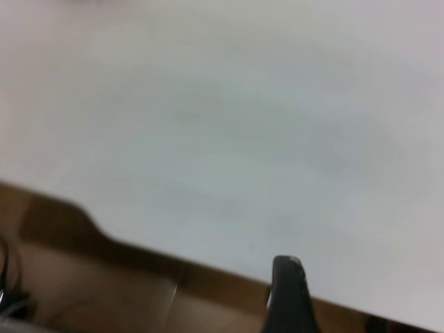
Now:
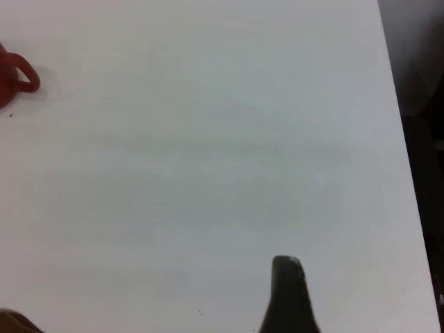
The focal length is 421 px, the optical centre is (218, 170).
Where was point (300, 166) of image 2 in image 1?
[384, 118]
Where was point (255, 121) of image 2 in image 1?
[346, 59]
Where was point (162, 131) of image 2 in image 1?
[242, 54]
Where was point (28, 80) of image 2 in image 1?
out of view
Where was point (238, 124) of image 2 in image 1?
[326, 60]
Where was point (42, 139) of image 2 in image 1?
[120, 42]
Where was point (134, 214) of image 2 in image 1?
[200, 137]
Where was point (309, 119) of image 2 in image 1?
[407, 67]
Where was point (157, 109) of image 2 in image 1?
[240, 28]
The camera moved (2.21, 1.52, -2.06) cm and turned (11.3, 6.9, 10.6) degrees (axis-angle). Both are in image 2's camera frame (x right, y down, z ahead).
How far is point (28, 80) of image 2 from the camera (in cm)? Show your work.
Same point in image 1: out of view, so can't triangulate
Depth by eye ≈ 57.6 cm
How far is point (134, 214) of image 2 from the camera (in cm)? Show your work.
Same point in image 1: (200, 137)
Lens distortion: small
Corrected for the turn = (200, 137) rotated by (-11.3, -6.9, -10.6) degrees = (150, 229)
Parallax in x = 150 − 134 = 16 px
Pixels from centre = 150 − 218 = -68 px
Depth = (focal length × move right − pixels from centre × move ahead) ÷ parallax = (421 × 2.21 − (-68) × (-2.06)) ÷ 16 = (930.41 − 140.08) ÷ 16 = 790.33 ÷ 16 = 49.4 cm
